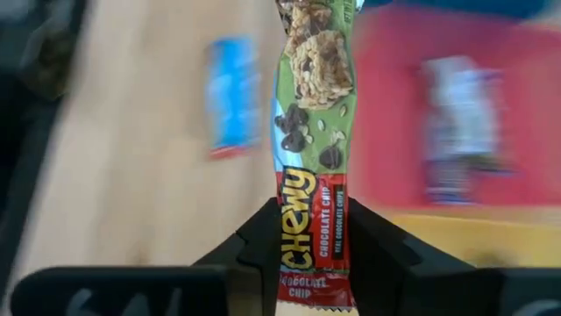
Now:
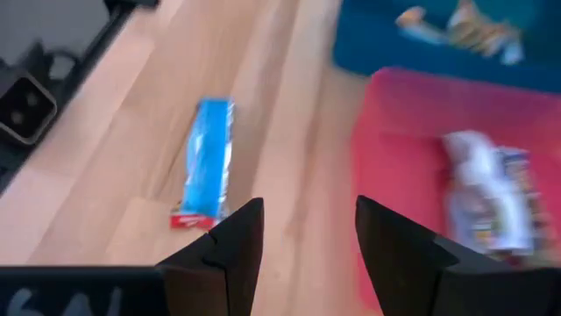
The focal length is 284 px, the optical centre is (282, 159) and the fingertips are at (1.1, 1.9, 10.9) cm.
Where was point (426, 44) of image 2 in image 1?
out of view
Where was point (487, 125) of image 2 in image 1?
[468, 48]
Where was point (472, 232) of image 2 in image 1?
[437, 142]
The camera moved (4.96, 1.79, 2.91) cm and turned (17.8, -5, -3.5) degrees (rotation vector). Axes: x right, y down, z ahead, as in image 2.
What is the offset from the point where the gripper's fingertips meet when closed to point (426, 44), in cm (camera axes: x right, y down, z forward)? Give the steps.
Match in image 1: out of view, so can't triangulate
Depth by eye ~ 25.8 cm
Right of the camera ~ 13.2 cm
Down from the camera ~ -10.6 cm
From the fingertips = (right, down, depth) - fingertips = (13.2, -10.6, 25.8) - (1.1, 1.9, 10.9) = (12.1, -12.5, 14.9) cm
Would the fingertips close on that exact spot? no
